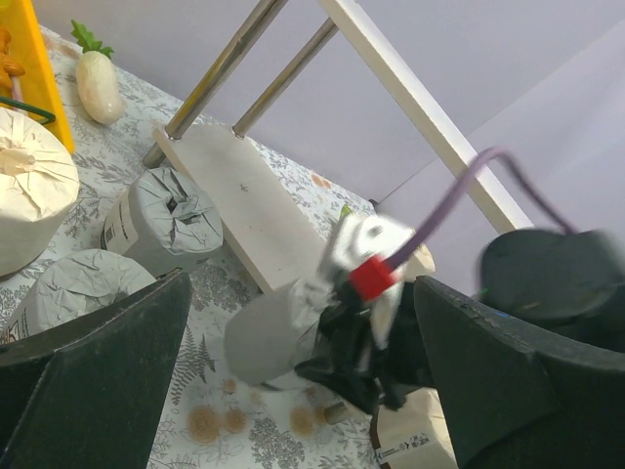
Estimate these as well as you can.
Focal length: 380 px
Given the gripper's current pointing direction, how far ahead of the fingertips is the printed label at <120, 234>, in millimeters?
171

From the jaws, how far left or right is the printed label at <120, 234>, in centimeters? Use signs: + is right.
-19.0

